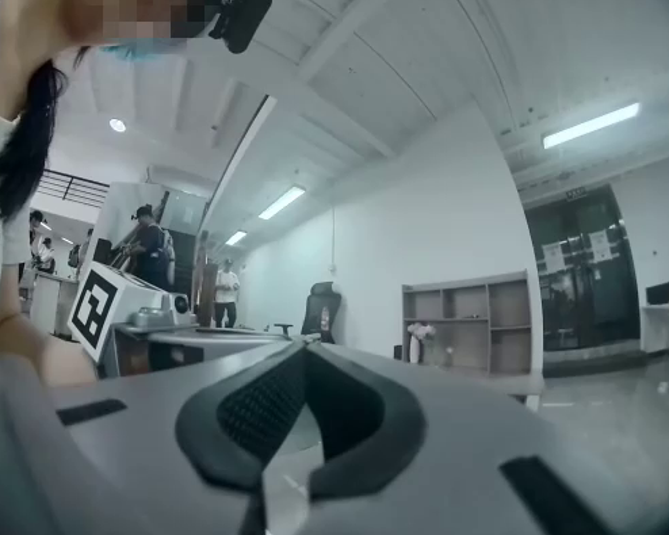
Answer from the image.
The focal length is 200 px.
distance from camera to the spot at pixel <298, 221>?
I'd say 3.390 metres.
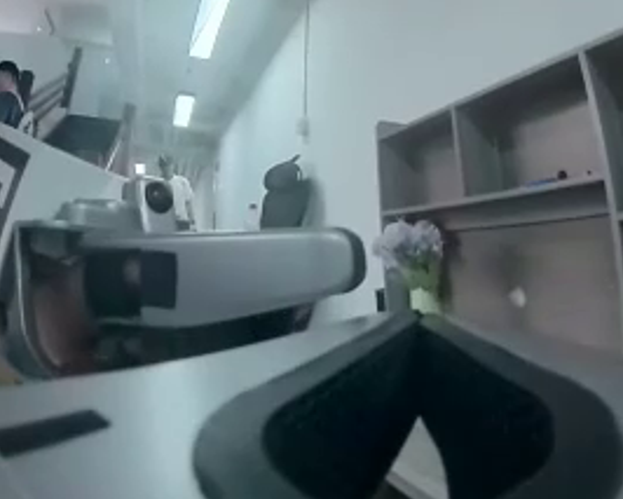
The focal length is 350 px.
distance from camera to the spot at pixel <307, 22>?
I'd say 1.942 metres.
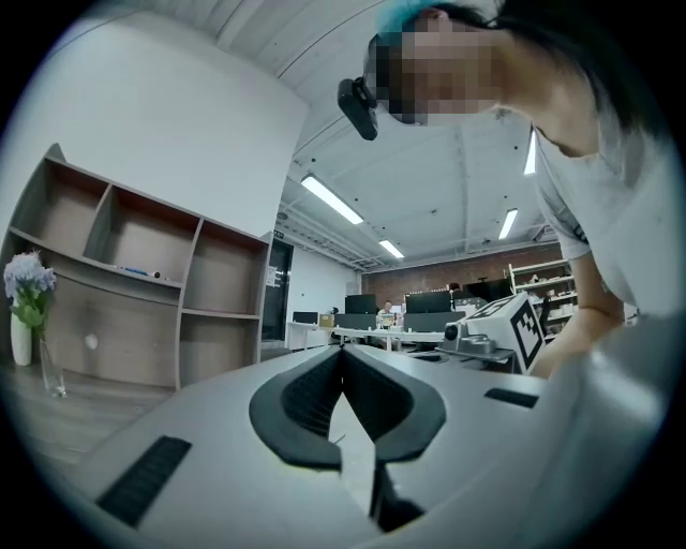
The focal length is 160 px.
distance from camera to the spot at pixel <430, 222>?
I'd say 3.141 metres.
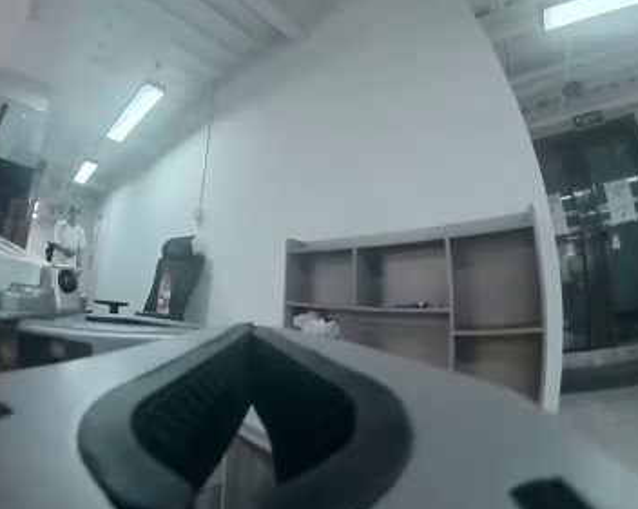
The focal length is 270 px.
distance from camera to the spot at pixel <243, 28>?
I'd say 1.538 metres.
